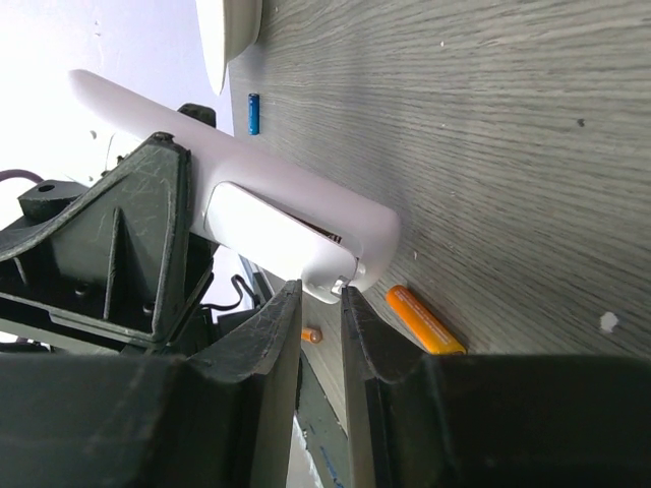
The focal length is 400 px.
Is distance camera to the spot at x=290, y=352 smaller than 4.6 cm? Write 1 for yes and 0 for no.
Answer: 0
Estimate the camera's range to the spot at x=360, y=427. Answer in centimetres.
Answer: About 6.8 cm.
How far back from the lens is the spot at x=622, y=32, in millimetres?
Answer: Depth: 78 mm.
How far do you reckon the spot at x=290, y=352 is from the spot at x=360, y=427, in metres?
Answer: Roughly 0.042 m in a straight line.
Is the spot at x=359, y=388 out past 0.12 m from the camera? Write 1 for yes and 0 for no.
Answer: 0
